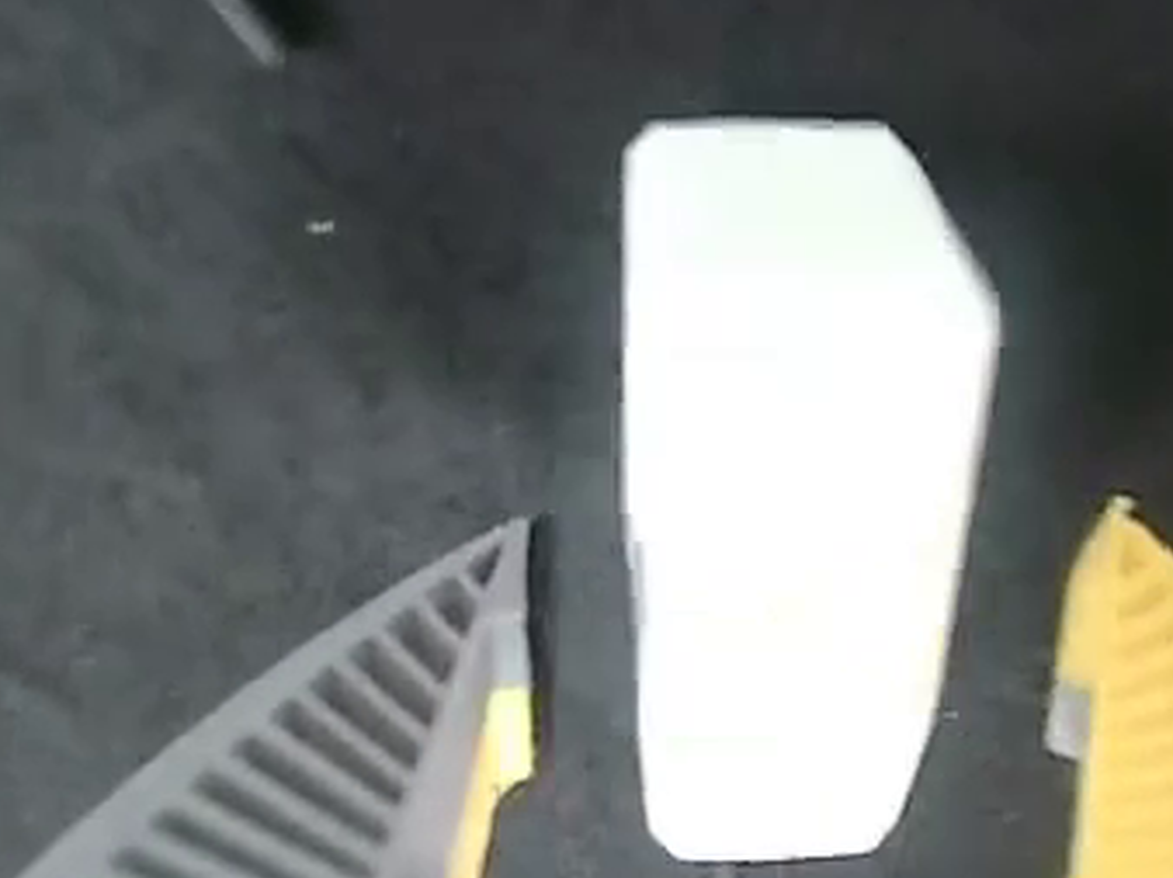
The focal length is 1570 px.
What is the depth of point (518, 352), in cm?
13.2
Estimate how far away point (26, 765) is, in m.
0.149
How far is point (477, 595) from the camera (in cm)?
11.7
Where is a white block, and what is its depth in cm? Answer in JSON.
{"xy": [810, 348], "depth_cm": 10.0}
